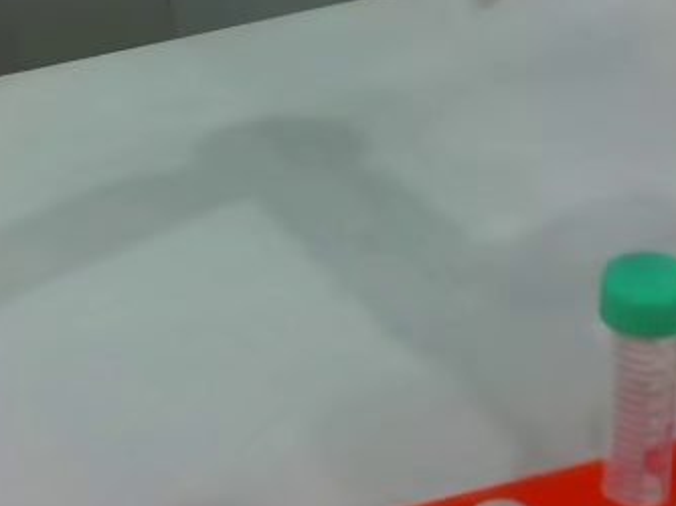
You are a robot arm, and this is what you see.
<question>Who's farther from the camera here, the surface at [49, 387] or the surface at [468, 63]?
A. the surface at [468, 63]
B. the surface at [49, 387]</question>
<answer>A</answer>
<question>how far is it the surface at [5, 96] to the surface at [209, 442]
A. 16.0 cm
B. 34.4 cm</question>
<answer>B</answer>
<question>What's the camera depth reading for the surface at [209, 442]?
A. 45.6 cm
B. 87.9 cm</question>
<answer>A</answer>
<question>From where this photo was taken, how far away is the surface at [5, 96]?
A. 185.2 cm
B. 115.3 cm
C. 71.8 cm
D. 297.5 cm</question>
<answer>C</answer>
